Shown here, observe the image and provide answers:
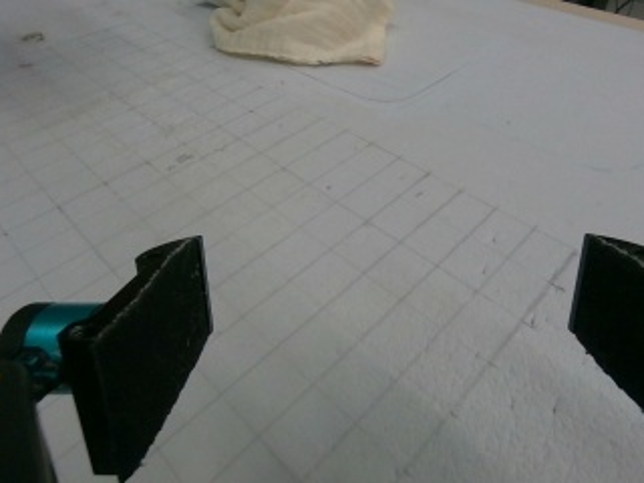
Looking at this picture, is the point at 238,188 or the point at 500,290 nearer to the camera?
the point at 500,290

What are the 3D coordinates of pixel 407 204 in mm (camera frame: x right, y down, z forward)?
(41, -18, 206)

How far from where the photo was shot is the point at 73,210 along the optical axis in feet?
0.706

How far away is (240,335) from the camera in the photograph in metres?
0.162

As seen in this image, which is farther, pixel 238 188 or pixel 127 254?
pixel 238 188

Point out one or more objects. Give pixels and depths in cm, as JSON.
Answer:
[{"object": "cloth", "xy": [306, 29], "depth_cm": 31.1}]

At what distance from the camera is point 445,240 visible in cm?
19.0

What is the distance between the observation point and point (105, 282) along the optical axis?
0.183 metres

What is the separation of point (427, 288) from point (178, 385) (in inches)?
4.37

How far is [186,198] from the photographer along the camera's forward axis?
0.216 m

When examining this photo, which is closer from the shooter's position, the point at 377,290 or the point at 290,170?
the point at 377,290

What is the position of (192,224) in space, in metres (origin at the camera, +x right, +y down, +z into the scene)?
(-0.059, -0.008, 0.203)

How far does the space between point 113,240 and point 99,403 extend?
0.151 m

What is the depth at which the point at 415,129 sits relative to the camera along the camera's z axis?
25.0 centimetres

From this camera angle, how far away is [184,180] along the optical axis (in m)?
0.227

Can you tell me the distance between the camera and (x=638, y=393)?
7.8 cm

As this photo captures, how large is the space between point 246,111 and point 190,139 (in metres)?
0.040

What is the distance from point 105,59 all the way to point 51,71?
0.037 meters
